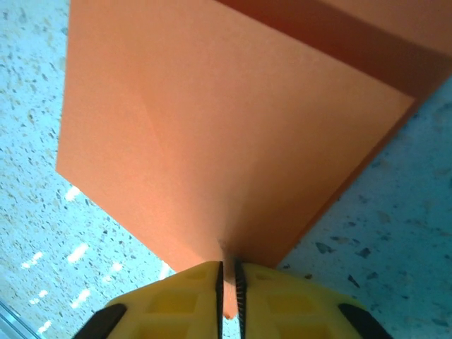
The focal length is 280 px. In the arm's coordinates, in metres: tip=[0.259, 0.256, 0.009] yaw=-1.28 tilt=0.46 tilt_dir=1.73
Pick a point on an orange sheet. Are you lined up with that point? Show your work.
Orange sheet: pixel (215, 130)
Spot straight below the gripper: (231, 274)
Error right in the picture ≈ -0.004 m
Error up in the picture ≈ 0.049 m
Picture right, in the arm's axes = (cos(yaw), sin(yaw)) = (cos(-1.28), sin(-1.28)) = (0.287, -0.958)
Picture up, in the arm's axes = (-sin(yaw), cos(yaw)) = (0.958, 0.287)
Move = error right * picture right + error up * picture up = -0.004 * (0.287, -0.958) + 0.049 * (0.958, 0.287) = (0.046, 0.018) m
Target = tip + move = (0.259, 0.256) + (0.046, 0.018) = (0.305, 0.274) m
Distance to move = sqrt(0.046^2 + 0.018^2) = 0.049 m
Lined up (within 0.02 m)? 0.049 >= 0.02, so no
